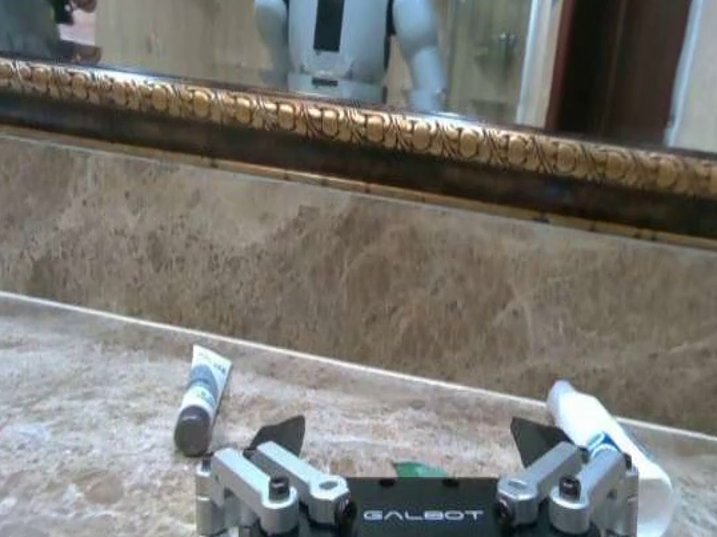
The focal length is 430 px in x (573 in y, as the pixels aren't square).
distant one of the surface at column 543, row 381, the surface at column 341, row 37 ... the surface at column 341, row 37
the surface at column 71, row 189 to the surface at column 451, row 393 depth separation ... 6.0cm
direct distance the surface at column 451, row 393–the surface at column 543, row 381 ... 8.5cm
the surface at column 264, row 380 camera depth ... 37.5cm
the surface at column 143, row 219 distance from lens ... 43.4cm
